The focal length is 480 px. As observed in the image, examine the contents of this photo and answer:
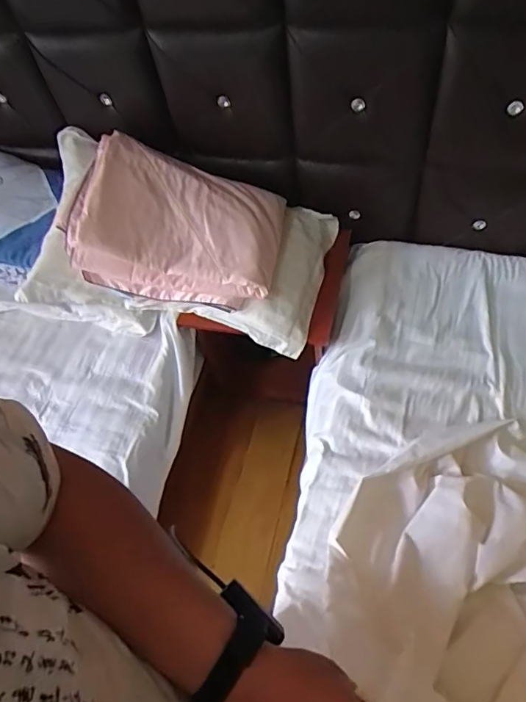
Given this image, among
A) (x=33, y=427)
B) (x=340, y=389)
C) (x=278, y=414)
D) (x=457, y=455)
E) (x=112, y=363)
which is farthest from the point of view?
(x=278, y=414)

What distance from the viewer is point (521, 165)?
110.4cm

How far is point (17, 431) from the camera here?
0.388 m

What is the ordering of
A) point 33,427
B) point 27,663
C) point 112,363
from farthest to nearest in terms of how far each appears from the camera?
point 112,363
point 33,427
point 27,663

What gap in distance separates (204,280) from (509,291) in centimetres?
78.9

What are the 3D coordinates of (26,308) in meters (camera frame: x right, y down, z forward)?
(-0.718, -0.129, 1.481)

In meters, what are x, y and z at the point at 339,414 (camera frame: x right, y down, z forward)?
(0.181, 0.151, 1.156)

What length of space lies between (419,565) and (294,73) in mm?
1045

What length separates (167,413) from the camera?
1265 mm

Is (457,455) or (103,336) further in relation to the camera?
(103,336)

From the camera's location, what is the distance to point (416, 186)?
1.242 meters

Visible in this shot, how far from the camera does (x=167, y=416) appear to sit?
1262 mm

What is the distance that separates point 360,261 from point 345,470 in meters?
0.615

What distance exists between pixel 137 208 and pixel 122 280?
0.610ft

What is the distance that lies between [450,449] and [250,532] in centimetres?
80.7

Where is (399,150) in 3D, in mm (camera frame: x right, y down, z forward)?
(337, -496, 1185)

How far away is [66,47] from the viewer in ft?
3.868

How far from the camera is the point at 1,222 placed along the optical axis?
1.461 metres

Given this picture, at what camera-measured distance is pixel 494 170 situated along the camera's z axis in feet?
3.702

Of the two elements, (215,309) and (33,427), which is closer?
(33,427)

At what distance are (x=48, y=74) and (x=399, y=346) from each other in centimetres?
118.1

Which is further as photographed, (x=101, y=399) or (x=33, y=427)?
(x=101, y=399)

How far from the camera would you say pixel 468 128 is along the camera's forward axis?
41.52 inches
